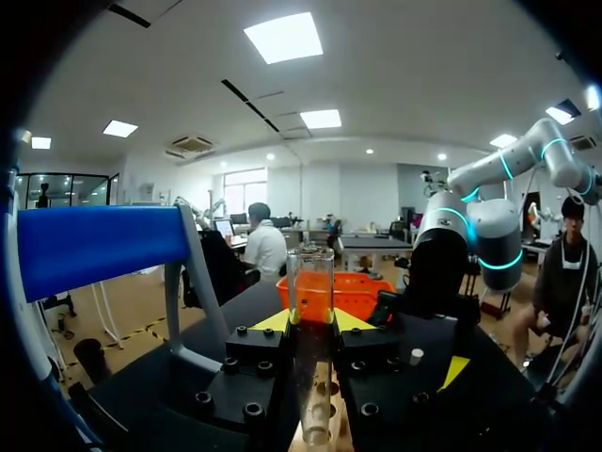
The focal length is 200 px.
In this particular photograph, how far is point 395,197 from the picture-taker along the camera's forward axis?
488.5 centimetres

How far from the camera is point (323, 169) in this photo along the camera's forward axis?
510.6 cm

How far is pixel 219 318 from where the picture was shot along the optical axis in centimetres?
23.4

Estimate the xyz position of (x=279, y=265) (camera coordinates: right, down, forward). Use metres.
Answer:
(-0.282, 0.264, 1.786)

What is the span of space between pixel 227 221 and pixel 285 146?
244.8cm

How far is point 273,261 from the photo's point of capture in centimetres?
175.7

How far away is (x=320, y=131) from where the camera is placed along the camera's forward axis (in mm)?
3391

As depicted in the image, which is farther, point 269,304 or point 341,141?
point 341,141

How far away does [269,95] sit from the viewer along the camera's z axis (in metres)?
2.112

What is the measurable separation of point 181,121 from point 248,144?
1718 mm

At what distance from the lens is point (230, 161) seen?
4.598 m

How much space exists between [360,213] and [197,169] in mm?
4732

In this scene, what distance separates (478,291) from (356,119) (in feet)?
10.965

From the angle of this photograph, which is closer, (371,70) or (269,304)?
(269,304)

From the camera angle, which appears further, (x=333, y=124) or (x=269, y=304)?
(x=333, y=124)

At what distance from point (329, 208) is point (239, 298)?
472.5 centimetres

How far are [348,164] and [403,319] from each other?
5082 millimetres

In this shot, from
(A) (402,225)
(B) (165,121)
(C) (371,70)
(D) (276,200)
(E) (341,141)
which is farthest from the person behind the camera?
(D) (276,200)

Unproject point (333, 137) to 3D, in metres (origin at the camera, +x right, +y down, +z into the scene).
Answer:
(0.435, -1.915, 3.524)

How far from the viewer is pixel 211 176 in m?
5.401

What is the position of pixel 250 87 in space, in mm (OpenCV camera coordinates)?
(-735, -1814, 1858)

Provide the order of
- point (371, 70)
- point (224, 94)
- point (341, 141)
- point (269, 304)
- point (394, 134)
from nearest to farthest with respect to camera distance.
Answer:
point (269, 304) < point (371, 70) < point (224, 94) < point (394, 134) < point (341, 141)

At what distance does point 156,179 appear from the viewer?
3.577 m
